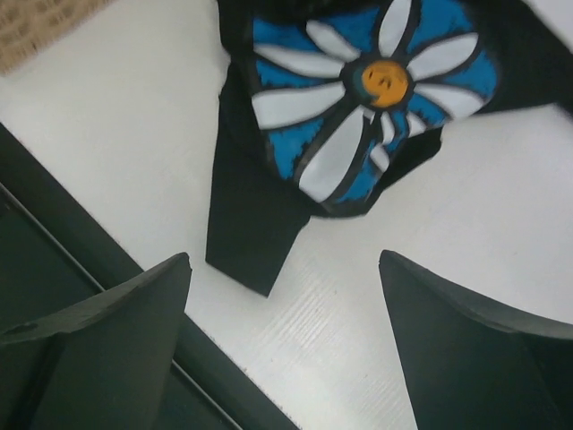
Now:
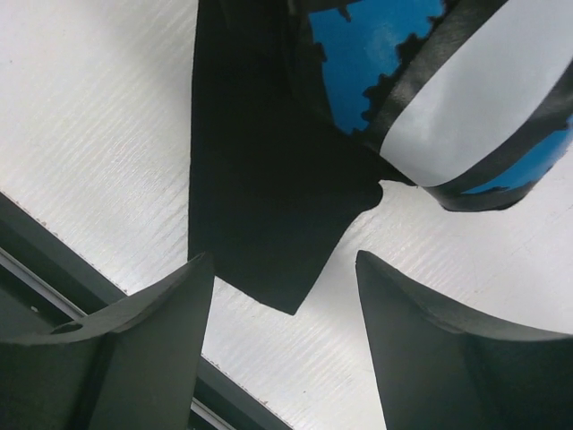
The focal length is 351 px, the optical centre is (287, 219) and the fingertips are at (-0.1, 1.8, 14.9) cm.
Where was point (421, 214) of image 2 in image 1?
[334, 236]
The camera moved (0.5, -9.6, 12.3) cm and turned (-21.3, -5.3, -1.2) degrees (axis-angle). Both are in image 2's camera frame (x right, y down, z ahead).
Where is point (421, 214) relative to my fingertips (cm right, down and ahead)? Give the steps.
Same point in image 1: (334, 236)
Lens distortion: small
Corrected for the turn = (334, 236) rotated by (21.3, 5.3, 1.2) degrees = (372, 102)
Shift in y = 102 - 214 = -112 px
Pixels from centre = 102 - 219 = -117 px
Depth = (focal length · move down - pixels from centre · move ahead) / shift = (351 · (-9.6) - (-117) · 12.3) / (-112) = (-3369.6 - (-1439.1)) / (-112) = -1930.5 / (-112) = 17.2 cm
Right of the camera = (x - centre x) · depth / focal length = (421 - 287) · 17.2 / 351 = 6.6 cm
Down from the camera = (y - centre y) · depth / focal length = (214 - 219) · 17.2 / 351 = -0.2 cm
From the fingertips = (right, down, depth) - fingertips = (6.6, -0.2, 17.2) - (-0.1, 1.8, 14.9) = (6.7, -2.0, 2.3) cm
Between the fingers? no
